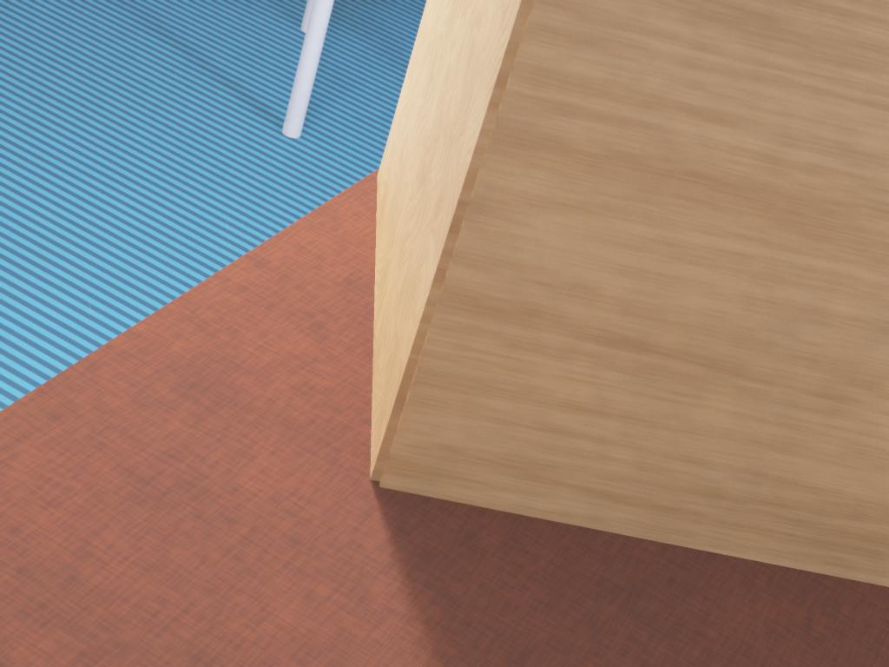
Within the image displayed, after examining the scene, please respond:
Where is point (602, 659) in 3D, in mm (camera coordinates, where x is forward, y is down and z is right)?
(621, 122, 59)

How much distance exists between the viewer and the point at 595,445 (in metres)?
0.660

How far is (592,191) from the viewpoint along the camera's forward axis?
0.596 metres

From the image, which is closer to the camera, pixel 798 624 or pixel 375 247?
pixel 798 624

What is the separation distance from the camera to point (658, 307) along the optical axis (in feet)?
2.048

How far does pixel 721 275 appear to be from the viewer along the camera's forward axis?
2.025 feet

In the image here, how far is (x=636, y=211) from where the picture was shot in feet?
1.972

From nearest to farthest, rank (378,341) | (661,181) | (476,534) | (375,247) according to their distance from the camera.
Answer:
(661,181) → (476,534) → (378,341) → (375,247)

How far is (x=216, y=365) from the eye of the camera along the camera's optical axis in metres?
0.707

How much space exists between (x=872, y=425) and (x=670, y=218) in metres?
0.129

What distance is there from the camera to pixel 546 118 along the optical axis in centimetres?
57.9

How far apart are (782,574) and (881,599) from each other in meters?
0.044

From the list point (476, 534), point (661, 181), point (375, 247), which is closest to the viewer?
point (661, 181)

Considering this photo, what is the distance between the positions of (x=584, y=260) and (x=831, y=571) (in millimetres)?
190

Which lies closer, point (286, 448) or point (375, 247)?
point (286, 448)

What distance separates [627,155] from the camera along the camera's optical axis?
588 mm

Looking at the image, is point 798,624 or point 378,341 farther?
point 378,341

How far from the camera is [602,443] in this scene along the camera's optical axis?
66.0 cm

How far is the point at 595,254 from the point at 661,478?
11.0cm

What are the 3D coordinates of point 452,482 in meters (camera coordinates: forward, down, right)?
(0.669, 0.060, 0.003)

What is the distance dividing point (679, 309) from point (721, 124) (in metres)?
0.078

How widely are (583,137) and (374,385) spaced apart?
18.1 cm

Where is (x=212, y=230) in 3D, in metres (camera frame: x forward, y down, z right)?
(2.193, -0.135, -0.306)
